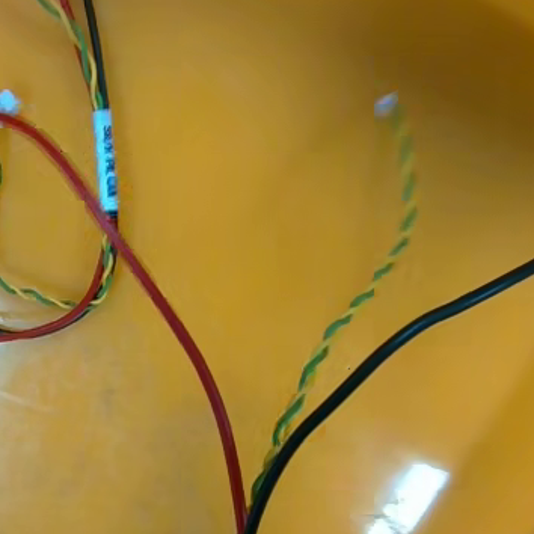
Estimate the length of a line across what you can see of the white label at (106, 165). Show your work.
Real span ~ 2.5 cm
Endpoints: (102, 110), (110, 214)
Apparent span = sqrt((110 - 102)**2 + (214 - 110)**2) = 104 px
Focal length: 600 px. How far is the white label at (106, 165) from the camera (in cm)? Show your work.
Distance = focal length * real span / apparent span = 600 * 2.5 / 104 = 14.4 cm
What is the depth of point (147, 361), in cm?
17.4
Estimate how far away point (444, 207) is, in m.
0.163
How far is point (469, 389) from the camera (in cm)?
18.6
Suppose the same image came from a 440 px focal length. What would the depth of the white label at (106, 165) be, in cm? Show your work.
Distance = focal length * real span / apparent span = 440 * 2.5 / 104 = 10.6 cm
